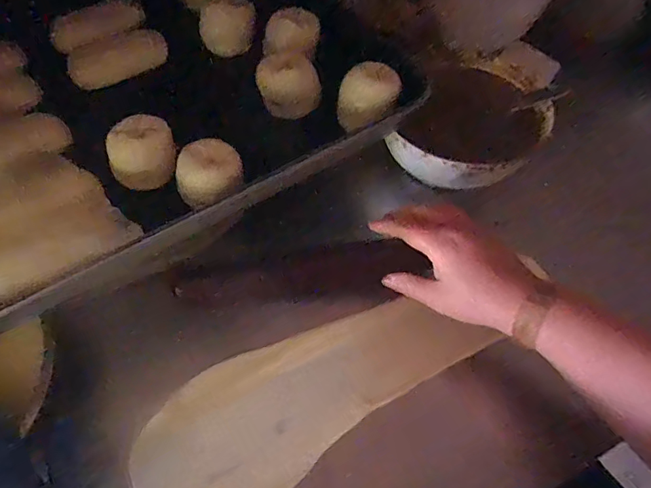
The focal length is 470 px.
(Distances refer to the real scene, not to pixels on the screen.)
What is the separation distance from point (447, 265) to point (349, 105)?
177 millimetres

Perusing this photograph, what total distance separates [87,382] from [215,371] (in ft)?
0.393

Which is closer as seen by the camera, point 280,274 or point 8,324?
point 8,324

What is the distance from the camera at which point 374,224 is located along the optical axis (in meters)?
0.443

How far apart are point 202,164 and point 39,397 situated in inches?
9.21

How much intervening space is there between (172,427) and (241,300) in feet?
0.455

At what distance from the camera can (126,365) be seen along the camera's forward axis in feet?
1.396

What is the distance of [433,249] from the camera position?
0.409m

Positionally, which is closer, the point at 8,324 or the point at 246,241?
the point at 8,324

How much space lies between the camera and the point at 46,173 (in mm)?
401

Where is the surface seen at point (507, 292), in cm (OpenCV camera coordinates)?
(14.0, 3.8, 38.2)

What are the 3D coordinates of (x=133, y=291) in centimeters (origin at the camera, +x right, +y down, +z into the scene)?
(-18.7, 4.6, 43.7)

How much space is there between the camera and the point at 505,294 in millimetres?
382

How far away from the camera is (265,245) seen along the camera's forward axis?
473 mm

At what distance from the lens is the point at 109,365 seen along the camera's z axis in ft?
1.360

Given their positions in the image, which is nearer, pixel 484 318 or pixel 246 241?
pixel 484 318

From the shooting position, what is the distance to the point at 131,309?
17.14 inches

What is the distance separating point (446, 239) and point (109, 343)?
31.8 cm

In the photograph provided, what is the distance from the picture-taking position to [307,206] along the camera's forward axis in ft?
1.553

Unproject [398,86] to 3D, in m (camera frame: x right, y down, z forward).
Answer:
(0.068, -0.148, 0.459)

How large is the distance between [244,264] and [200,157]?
0.414ft
